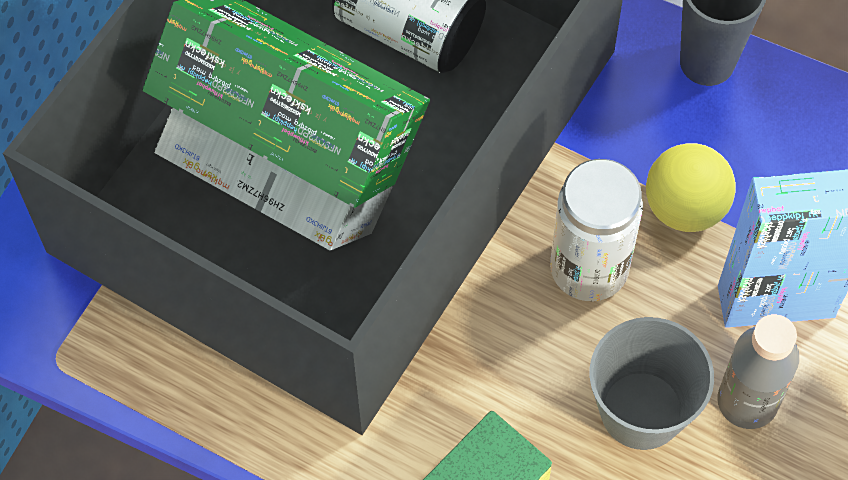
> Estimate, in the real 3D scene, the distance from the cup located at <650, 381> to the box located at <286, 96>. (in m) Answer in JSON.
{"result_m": 0.36}
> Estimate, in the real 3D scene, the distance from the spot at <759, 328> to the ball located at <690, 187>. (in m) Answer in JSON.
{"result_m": 0.16}
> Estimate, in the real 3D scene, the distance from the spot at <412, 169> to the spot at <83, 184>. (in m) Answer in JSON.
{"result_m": 0.27}
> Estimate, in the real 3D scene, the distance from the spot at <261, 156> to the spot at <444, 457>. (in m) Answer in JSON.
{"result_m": 0.26}
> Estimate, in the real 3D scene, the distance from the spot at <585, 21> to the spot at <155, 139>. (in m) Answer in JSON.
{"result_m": 0.37}
